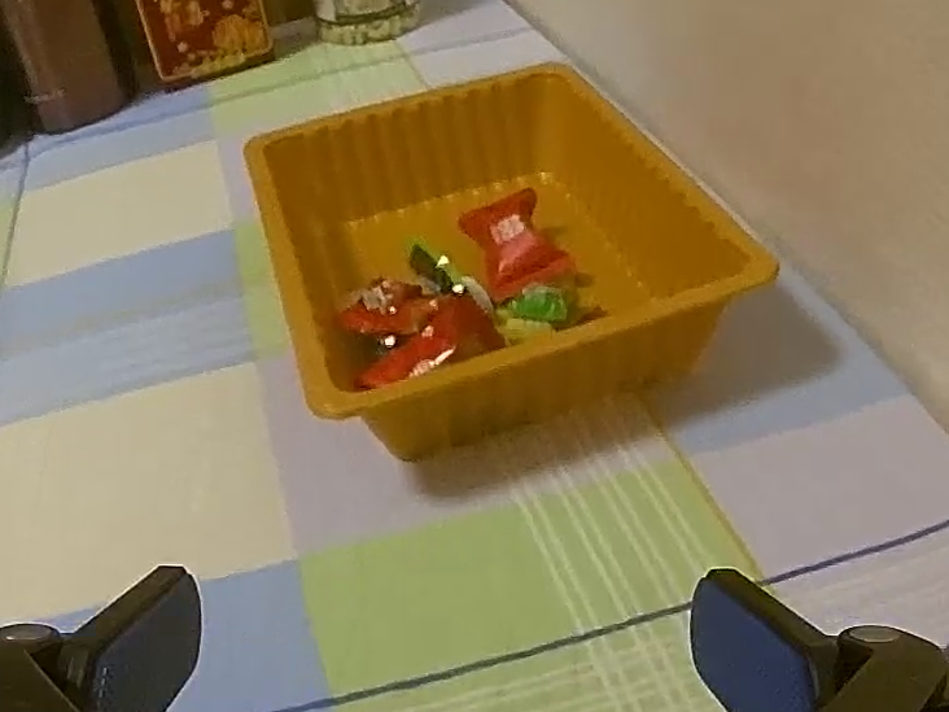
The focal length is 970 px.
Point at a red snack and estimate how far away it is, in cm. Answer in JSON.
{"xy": [516, 253], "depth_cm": 51.8}
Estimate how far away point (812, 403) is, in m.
0.435
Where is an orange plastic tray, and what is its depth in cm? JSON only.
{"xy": [358, 182], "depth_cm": 59.8}
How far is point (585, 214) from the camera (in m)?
0.579
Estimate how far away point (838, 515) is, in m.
0.383
